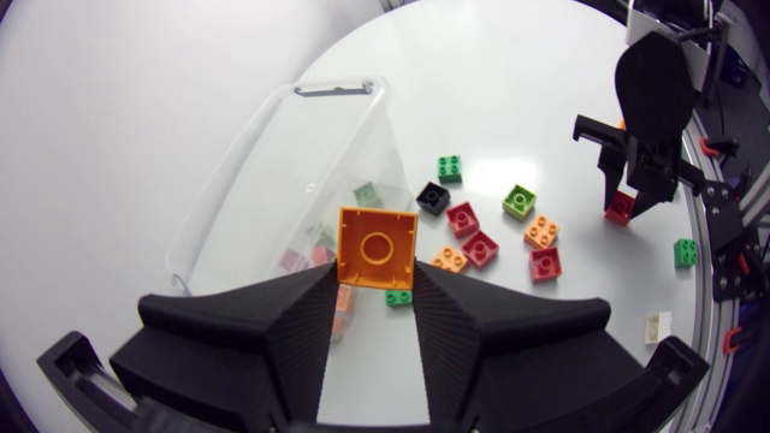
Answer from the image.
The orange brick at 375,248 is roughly 3.0 centimeters across.
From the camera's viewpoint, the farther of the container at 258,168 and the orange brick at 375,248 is the container.
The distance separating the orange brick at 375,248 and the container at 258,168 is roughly 27.8 centimeters.
